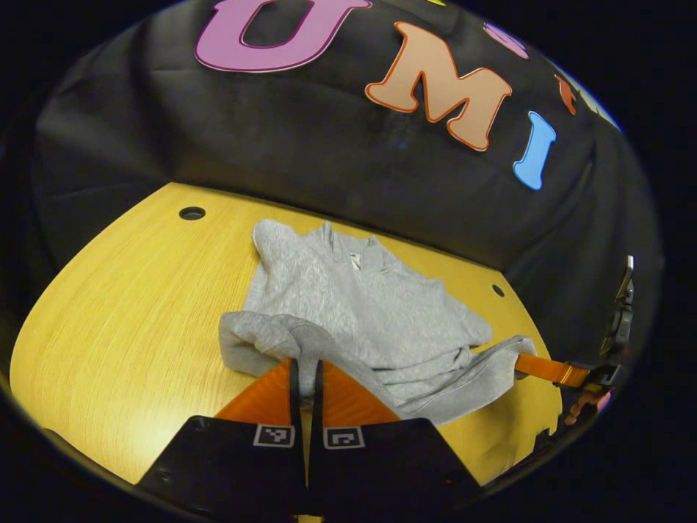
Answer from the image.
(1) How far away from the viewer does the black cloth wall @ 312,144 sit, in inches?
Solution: about 15.7 in
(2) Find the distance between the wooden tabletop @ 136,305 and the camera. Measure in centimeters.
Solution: about 18.6 cm
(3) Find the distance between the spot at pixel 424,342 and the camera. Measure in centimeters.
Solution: about 29.5 cm
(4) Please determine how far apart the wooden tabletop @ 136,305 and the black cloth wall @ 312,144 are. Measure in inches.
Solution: about 16.6 in
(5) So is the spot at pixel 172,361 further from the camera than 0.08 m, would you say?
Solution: yes
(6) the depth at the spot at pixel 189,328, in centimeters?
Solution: about 20.3 cm
